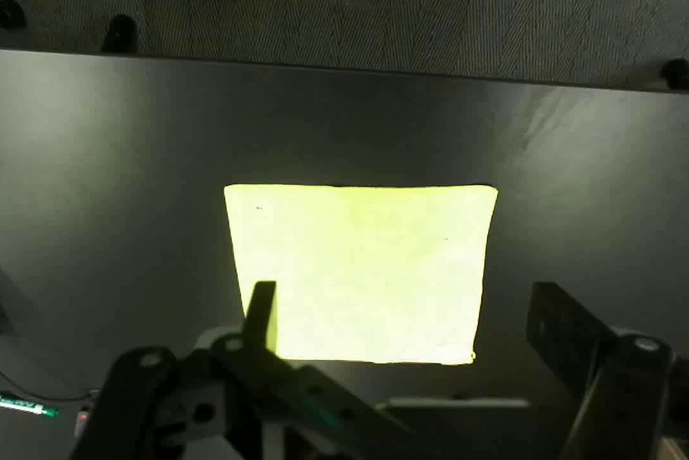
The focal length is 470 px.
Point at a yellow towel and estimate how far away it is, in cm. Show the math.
Location: (369, 251)
Edges: (238, 274), (482, 275)
Size in pixels = sqrt((482 - 238)^2 + (275 - 274)^2) = 244 px
Real size ≈ 36.0 cm
Distance = focal length * real size / size in pixels = 470 * 36.0 / 244 = 69.3 cm
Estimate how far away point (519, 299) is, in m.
0.698
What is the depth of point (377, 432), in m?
0.079
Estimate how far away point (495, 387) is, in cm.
79.3
